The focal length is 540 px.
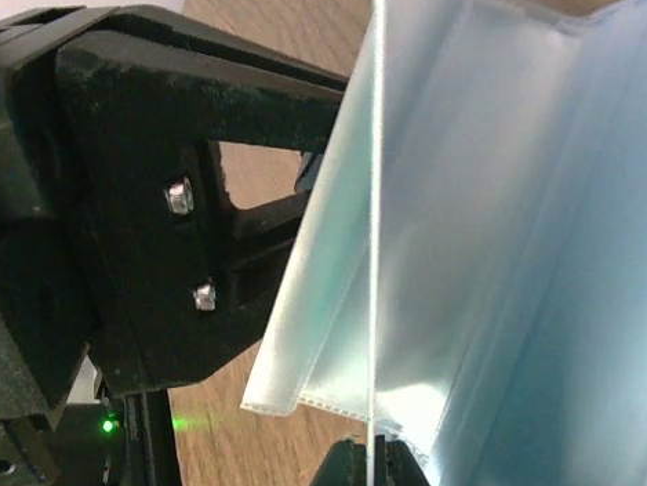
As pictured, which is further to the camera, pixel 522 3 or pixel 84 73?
pixel 522 3

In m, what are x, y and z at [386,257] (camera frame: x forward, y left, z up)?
(0.100, -0.012, -0.003)

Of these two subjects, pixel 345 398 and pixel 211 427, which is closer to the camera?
pixel 345 398

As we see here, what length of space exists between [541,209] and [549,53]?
3.1cm

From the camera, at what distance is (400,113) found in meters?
0.093

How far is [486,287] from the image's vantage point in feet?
0.355

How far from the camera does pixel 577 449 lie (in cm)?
9.1

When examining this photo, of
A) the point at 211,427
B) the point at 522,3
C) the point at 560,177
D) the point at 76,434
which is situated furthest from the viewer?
the point at 76,434

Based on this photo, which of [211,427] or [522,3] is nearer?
[522,3]

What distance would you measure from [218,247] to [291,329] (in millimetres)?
27

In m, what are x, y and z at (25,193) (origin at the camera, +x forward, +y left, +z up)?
(0.074, 0.040, 0.006)

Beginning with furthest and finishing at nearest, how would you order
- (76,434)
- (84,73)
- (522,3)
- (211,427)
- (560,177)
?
(76,434) → (211,427) → (522,3) → (560,177) → (84,73)

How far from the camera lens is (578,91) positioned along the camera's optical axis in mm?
105

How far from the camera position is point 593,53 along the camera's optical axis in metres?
0.106

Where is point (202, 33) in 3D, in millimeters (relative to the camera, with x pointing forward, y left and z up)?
(116, 25, 43)

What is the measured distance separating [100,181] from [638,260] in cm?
9.0

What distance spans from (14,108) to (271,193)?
16.5 cm

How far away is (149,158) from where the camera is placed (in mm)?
90

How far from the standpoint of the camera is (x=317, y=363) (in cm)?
10.8

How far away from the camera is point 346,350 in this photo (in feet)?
0.345

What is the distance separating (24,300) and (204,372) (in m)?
0.042

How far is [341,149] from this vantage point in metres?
0.093

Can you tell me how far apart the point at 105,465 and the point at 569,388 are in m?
0.327
